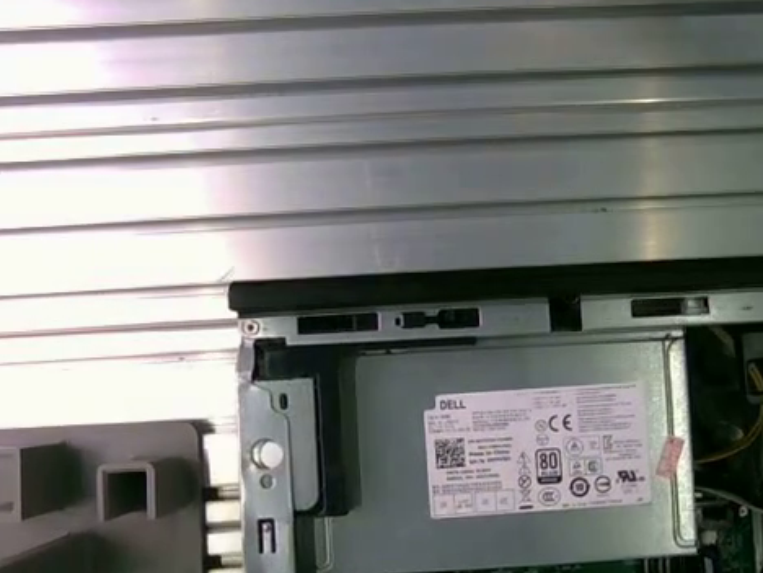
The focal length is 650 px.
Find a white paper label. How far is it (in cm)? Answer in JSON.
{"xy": [555, 448], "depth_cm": 22.5}
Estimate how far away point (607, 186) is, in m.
0.389
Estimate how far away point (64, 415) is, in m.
0.376
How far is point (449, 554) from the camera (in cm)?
22.4
